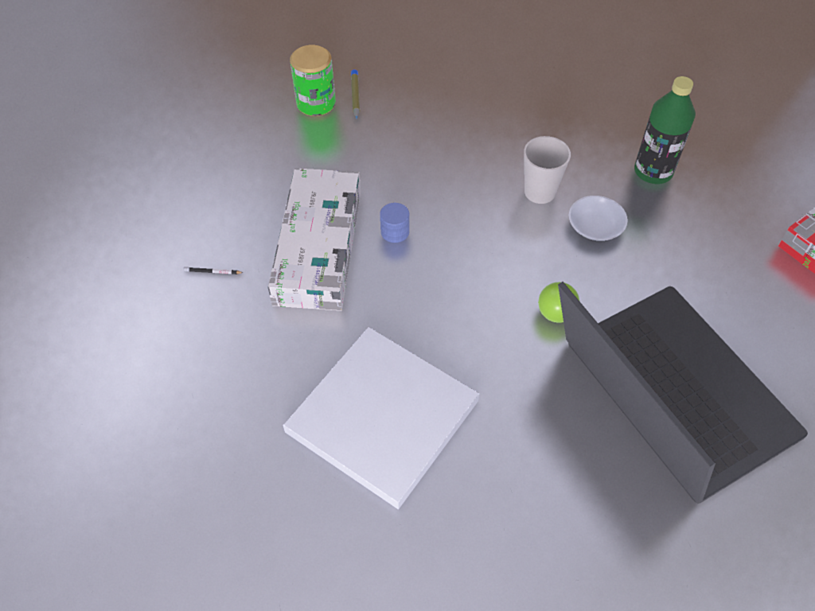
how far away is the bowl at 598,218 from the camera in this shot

~1.42 meters

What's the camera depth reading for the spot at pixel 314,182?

~1.40 meters

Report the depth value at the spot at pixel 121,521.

~1.13 meters

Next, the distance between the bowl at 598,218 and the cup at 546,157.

~0.14 meters

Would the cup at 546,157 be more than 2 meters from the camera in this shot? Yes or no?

no

